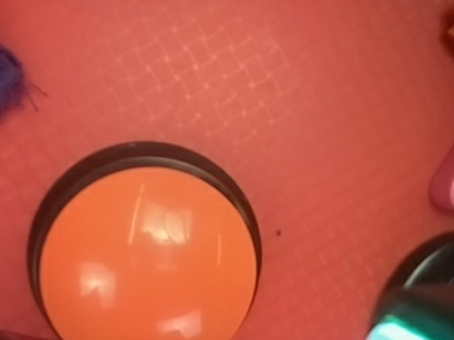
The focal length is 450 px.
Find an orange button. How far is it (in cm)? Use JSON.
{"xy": [147, 261], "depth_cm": 13.7}
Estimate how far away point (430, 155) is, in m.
0.19
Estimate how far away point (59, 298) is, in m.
0.14
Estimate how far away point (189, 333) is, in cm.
14.3
